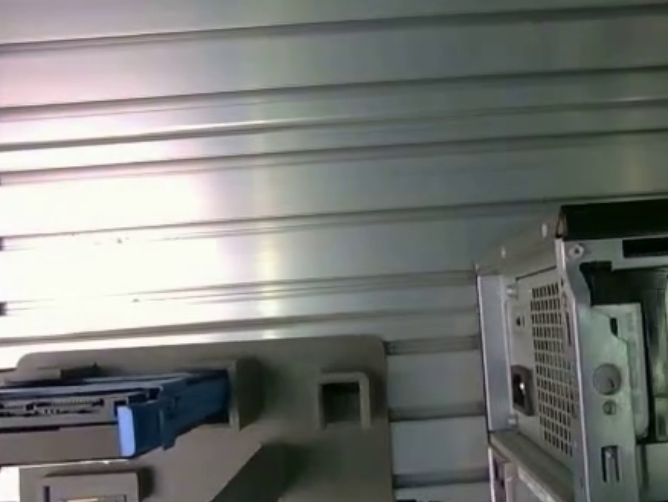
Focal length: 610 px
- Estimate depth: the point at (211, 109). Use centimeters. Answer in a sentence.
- Seen from the camera, the point at (211, 109) lies at a depth of 38.3 centimeters.
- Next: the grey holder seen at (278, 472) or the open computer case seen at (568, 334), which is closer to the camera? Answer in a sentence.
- Of the grey holder seen at (278, 472) and the open computer case seen at (568, 334), the camera is closer to the open computer case.
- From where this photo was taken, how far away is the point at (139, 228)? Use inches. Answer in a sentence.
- The distance between the lens and the point at (139, 228) is 14.9 inches.
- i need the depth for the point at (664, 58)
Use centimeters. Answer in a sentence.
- The range from the camera to the point at (664, 58) is 36.8 centimeters.
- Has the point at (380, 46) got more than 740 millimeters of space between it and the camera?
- Nope
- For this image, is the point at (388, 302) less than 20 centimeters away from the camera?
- Nope
